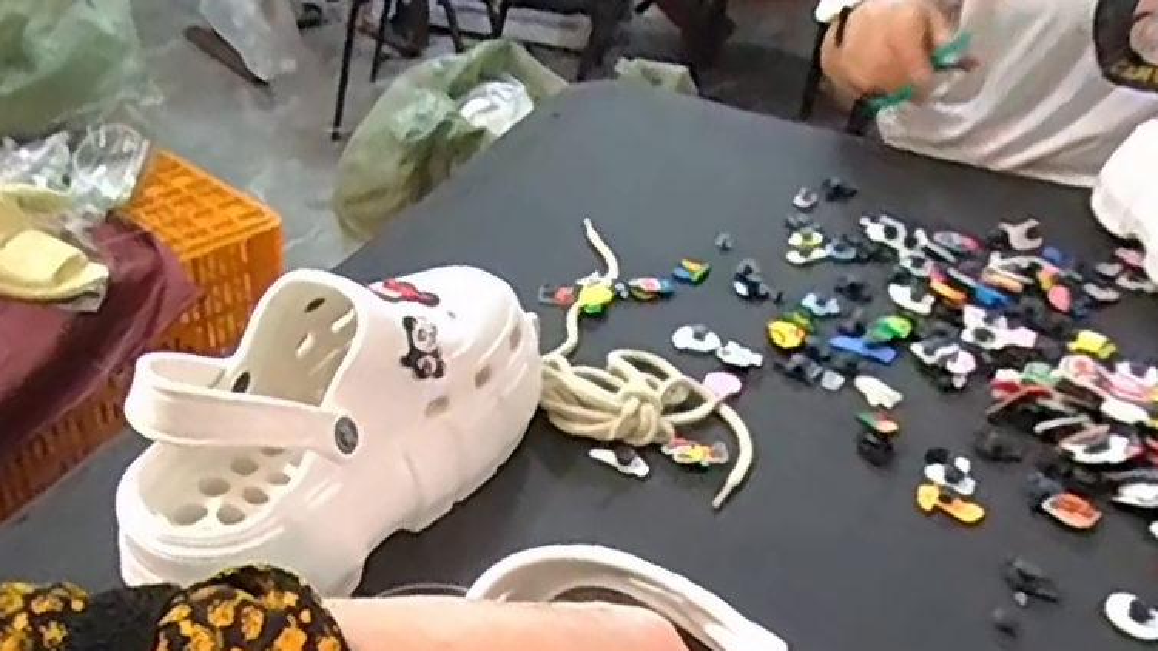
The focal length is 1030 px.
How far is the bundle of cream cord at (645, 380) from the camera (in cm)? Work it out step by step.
Opposite edges: (583, 220), (718, 508)
Actual size ≈ 20.2 cm
Apparent size = √((718 − 583)² + (508 − 220)²) = 318 px
Distance from the camera = focal length × actual size / apparent size = 1030 × 20.2 / 318 = 65.4 cm
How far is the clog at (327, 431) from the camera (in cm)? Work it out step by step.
Opposite edges: (124, 404), (538, 404)
Actual size ≈ 19.4 cm
Apparent size = 538 − 124 = 414 px
Distance from the camera = focal length × actual size / apparent size = 1030 × 19.4 / 414 = 48.3 cm
